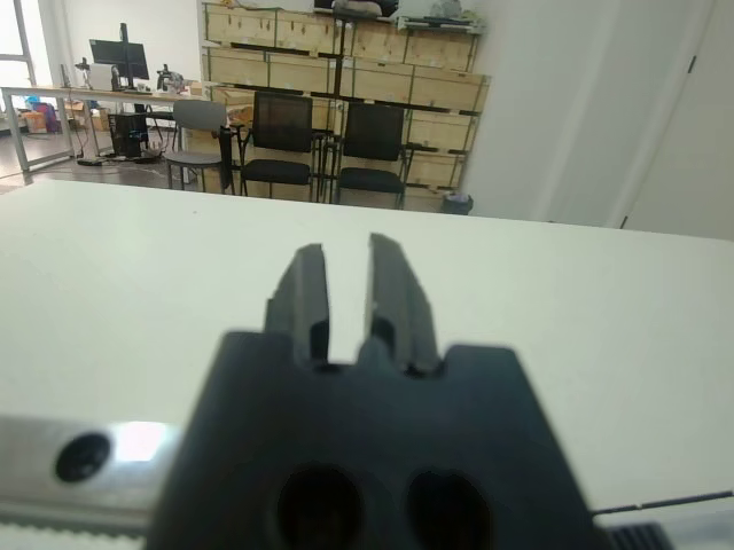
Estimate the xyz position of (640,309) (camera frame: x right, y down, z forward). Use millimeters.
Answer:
(340, 39, 388)

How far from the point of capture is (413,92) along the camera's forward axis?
2.483 metres

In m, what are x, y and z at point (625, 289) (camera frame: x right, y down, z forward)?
(0.360, 0.016, 0.434)

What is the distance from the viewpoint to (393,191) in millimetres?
2312

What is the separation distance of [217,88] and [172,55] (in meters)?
1.278

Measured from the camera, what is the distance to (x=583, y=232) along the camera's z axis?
0.639m

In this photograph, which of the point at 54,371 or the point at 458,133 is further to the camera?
the point at 458,133

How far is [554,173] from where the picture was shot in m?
2.507

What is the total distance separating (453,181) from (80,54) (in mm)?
3608

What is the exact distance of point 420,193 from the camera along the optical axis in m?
2.801

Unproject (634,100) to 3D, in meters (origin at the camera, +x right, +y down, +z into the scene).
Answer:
(1.897, -1.165, 2.184)

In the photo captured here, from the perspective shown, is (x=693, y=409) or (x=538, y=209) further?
(x=538, y=209)

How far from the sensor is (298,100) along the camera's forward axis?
2246 mm

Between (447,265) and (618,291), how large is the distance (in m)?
0.215

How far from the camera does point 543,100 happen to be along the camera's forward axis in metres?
2.371

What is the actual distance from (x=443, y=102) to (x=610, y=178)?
1309mm

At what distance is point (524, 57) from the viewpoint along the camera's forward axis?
2315 mm

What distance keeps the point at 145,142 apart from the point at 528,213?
152.08 inches

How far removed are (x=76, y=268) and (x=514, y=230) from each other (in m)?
0.628

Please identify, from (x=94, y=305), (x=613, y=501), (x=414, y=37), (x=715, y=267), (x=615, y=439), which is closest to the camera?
(x=613, y=501)

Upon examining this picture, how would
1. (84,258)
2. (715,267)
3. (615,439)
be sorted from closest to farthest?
(615,439)
(84,258)
(715,267)

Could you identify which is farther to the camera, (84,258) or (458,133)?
(458,133)

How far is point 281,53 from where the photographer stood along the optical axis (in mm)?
2421
